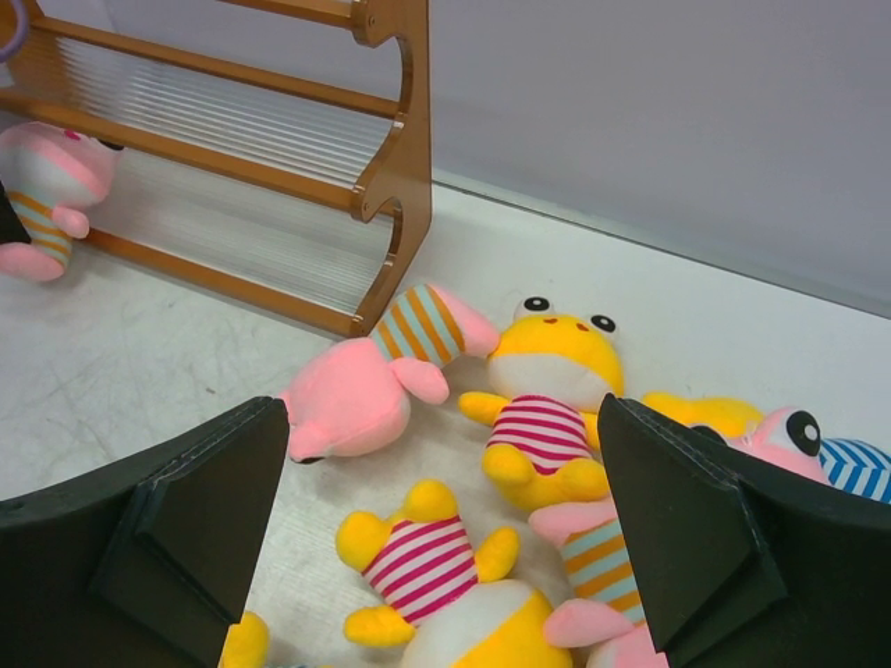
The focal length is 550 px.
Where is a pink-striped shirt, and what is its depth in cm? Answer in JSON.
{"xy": [422, 571], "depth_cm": 38.0}
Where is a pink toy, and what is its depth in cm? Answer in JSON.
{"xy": [348, 402], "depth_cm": 43.4}
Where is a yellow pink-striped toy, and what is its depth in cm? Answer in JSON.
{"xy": [453, 608], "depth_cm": 36.7}
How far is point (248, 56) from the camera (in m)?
0.66
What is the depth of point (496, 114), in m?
0.62
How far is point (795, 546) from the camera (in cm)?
6.8
